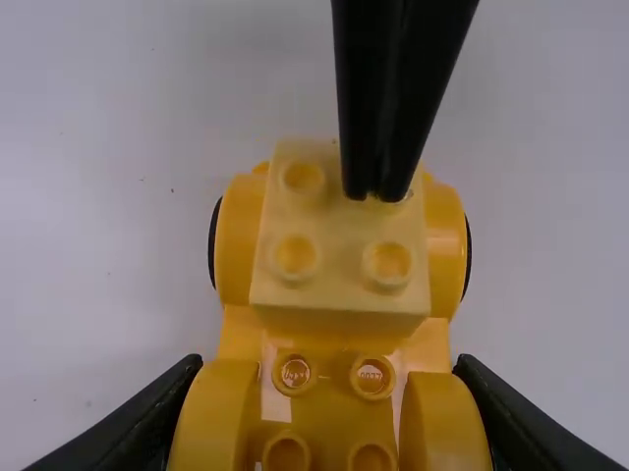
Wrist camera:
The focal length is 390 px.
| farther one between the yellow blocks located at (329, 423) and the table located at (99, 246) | The table. |
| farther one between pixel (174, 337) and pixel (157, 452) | Pixel (174, 337). |
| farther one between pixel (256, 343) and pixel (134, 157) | Pixel (134, 157). |
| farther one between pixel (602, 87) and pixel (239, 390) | Pixel (602, 87). |
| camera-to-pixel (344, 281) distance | 0.068 meters. |
